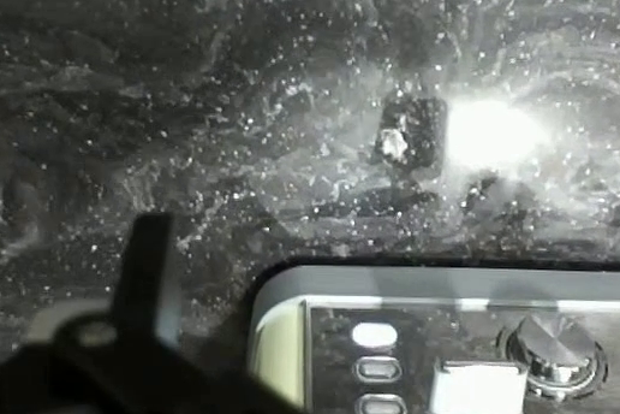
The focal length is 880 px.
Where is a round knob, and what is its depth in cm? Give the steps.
Pixel: (552, 344)
Opposite edges: (531, 315), (580, 389)
Span in pixels = √((580 − 531)² + (389 − 315)²) = 89 px
Real span ≈ 3.2 cm
Depth = focal length × real span / span in pixels = 880 × 3.2 / 89 = 31.6 cm
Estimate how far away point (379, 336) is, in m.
0.34
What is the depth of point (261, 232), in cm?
35.8
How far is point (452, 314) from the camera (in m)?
0.35
